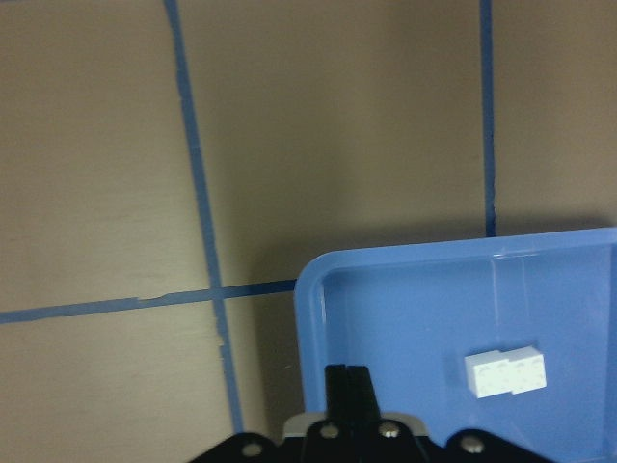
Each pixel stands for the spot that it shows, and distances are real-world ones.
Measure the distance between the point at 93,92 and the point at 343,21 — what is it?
0.653 feet

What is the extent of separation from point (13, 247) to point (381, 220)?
0.296 meters

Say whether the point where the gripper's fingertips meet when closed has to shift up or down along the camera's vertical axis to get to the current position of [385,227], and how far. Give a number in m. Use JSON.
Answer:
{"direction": "up", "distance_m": 0.063}

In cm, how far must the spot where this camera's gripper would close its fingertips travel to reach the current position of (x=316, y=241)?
22.1

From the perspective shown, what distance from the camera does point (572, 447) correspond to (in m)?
0.437

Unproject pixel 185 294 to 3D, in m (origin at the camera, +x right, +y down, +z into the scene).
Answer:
(-0.104, 0.051, 0.371)

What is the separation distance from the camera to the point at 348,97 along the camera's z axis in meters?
0.358

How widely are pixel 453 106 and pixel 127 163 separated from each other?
0.265m

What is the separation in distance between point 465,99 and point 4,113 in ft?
1.177

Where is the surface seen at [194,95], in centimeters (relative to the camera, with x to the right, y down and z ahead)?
(-9.0, -10.6, 34.6)

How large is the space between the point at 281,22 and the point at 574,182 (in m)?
0.282

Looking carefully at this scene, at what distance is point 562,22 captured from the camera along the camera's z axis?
0.364 m

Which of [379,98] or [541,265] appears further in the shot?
[541,265]

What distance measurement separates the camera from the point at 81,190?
0.349 metres

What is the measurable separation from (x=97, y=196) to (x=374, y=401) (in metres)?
0.299

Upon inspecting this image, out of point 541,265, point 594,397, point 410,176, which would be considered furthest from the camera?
point 594,397

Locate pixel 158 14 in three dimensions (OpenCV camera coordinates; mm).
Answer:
(-114, -163, 333)

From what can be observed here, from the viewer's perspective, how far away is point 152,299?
369mm

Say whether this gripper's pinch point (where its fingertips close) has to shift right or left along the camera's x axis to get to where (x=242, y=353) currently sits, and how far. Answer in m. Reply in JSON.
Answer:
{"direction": "left", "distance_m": 0.072}

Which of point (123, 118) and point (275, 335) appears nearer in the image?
point (123, 118)

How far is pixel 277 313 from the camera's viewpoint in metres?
0.382

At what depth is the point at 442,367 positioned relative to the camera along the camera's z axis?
407 mm

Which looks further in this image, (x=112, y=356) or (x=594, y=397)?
(x=594, y=397)

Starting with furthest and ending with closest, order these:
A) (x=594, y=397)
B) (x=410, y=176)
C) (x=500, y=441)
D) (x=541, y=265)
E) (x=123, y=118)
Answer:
(x=594, y=397) → (x=541, y=265) → (x=410, y=176) → (x=123, y=118) → (x=500, y=441)

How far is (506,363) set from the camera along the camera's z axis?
391 millimetres

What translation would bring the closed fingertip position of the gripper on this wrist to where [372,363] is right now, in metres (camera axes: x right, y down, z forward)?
(0.042, 0.058, 0.238)

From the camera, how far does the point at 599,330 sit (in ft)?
1.366
